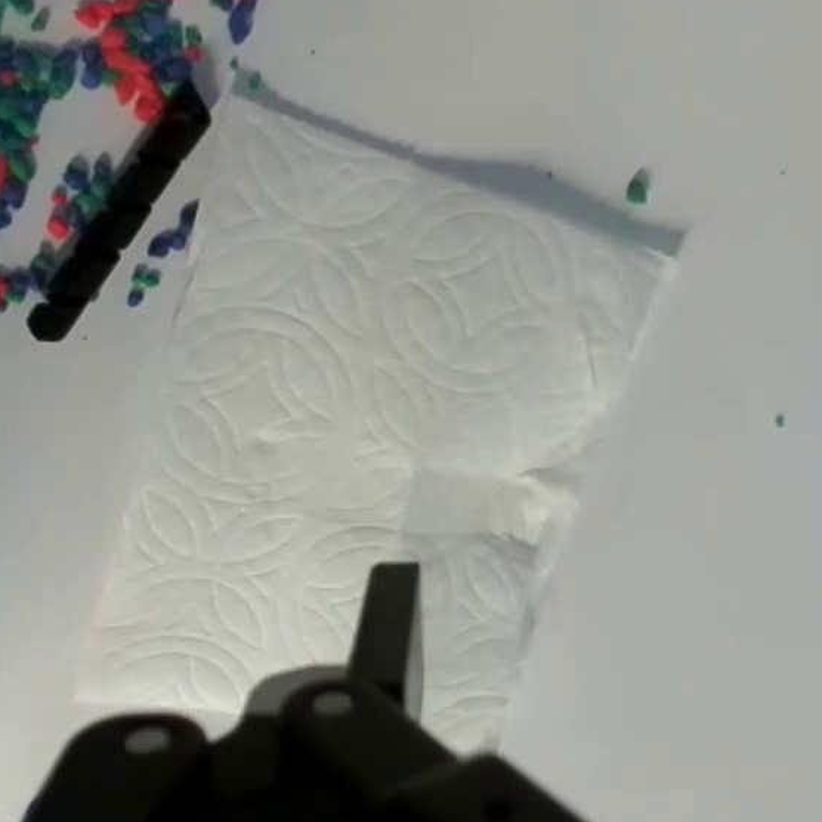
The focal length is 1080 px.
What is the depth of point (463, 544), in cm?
35.9
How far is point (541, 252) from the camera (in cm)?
33.2
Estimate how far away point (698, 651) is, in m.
0.407
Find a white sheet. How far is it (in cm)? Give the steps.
Position in the image: (385, 383)
Opposite edges: (264, 675), (450, 179)
Apparent size = √((450 - 264)² + (675 - 179)²) = 530 px
True size ≈ 16.7 cm
Distance from the camera = focal length × true size / apparent size = 1080 × 16.7 / 530 = 34.0 cm
